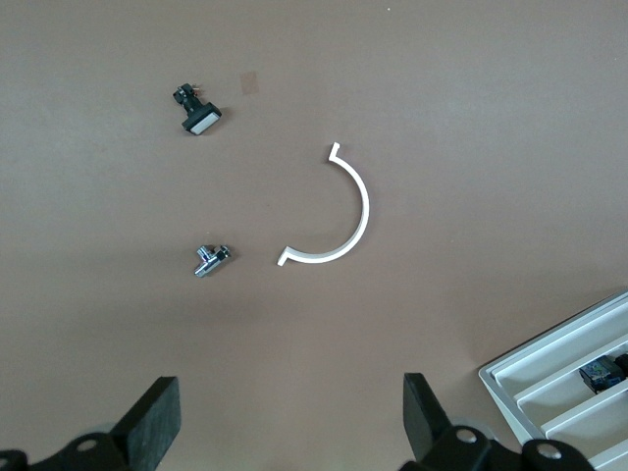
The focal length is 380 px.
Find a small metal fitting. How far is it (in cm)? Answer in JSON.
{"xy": [212, 257], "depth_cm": 56.1}
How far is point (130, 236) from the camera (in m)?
0.57
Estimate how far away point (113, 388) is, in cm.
61.9
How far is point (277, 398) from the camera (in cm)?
62.2
